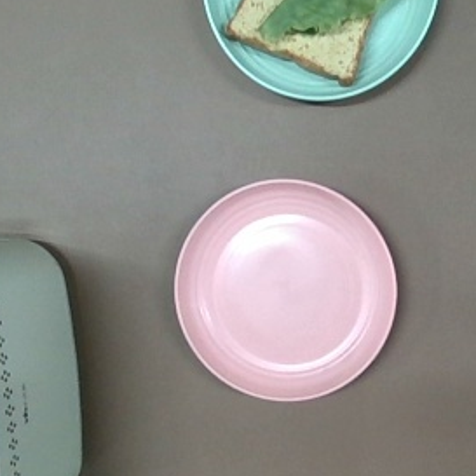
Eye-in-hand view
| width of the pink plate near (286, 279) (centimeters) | 20.0 |
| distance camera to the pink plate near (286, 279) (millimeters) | 620 |
